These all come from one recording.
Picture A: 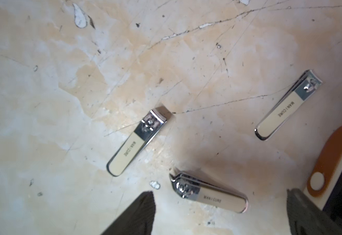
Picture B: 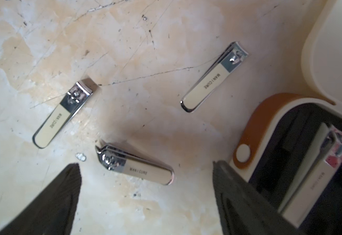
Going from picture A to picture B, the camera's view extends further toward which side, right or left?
Right

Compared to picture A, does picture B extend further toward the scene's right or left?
Right

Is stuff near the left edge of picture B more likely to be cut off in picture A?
No

